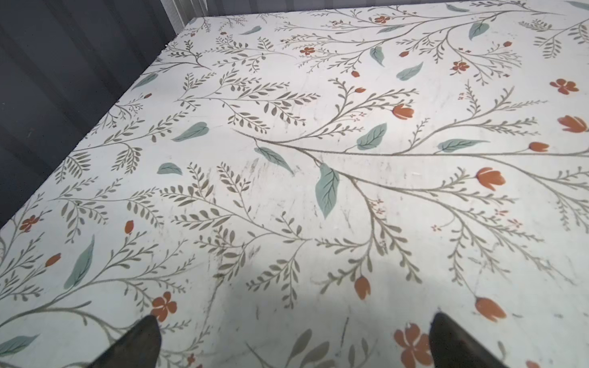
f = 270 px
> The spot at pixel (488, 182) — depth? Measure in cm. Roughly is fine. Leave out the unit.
16
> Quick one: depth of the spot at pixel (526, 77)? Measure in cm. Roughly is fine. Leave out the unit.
21
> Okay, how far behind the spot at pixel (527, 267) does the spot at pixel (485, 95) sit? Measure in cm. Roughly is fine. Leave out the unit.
7
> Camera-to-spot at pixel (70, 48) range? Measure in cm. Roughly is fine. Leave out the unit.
27
